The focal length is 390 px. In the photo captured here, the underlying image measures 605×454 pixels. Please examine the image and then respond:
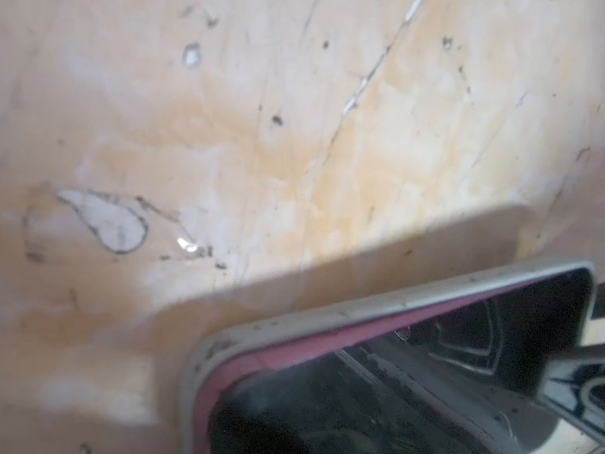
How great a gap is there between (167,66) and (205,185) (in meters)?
0.022

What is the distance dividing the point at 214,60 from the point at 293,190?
0.106 feet

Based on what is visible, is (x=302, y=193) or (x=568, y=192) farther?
(x=568, y=192)

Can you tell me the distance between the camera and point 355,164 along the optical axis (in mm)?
106

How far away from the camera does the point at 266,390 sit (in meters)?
0.081

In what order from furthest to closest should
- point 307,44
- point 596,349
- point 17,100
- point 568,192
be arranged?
1. point 568,192
2. point 596,349
3. point 307,44
4. point 17,100

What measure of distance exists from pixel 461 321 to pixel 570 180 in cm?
10.8

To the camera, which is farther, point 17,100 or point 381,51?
point 381,51

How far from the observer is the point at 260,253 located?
0.093m

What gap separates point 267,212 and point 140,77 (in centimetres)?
3.8

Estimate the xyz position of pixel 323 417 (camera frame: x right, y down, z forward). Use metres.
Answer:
(0.005, 0.044, 0.092)

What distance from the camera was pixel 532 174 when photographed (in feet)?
0.552

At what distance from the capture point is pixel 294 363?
0.277 ft

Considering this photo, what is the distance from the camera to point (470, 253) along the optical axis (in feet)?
0.503

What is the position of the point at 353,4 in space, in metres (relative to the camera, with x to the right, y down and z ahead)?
(0.011, -0.046, 0.095)

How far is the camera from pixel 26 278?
61 mm

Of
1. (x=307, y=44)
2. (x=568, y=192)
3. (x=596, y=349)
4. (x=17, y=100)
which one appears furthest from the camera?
(x=568, y=192)

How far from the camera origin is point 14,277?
6.0cm

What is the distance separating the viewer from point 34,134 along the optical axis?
5.9 centimetres

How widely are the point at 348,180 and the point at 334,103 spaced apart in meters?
0.019

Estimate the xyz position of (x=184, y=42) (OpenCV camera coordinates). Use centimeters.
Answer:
(-2.2, -3.1, 7.2)
